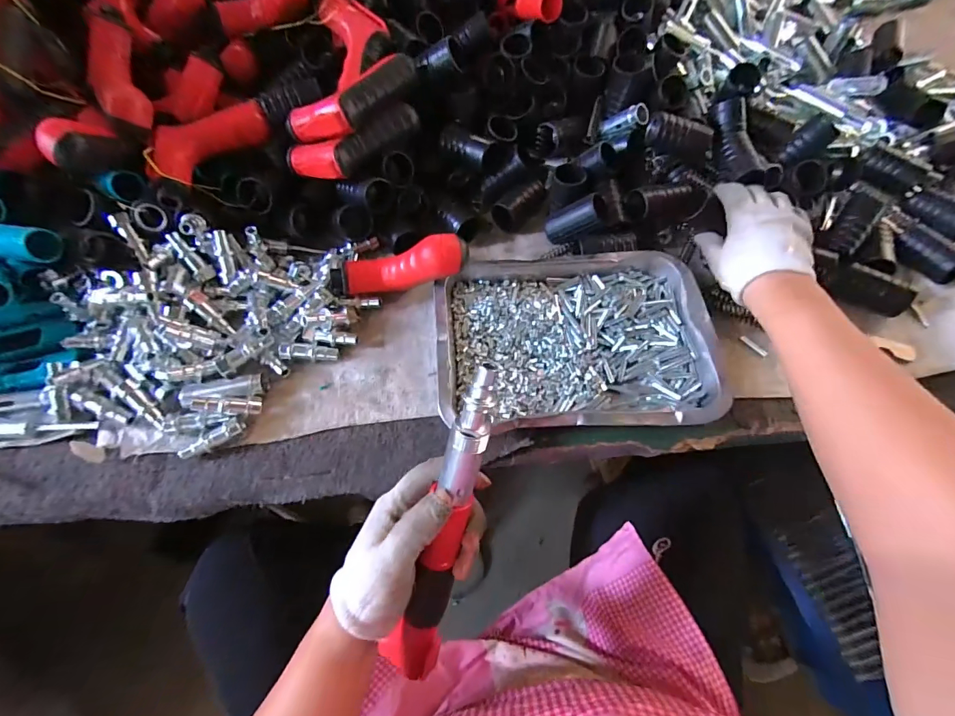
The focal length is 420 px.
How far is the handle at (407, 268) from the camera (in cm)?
40.0
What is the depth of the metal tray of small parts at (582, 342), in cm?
39.2
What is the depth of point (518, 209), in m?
0.47
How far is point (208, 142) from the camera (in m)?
0.40
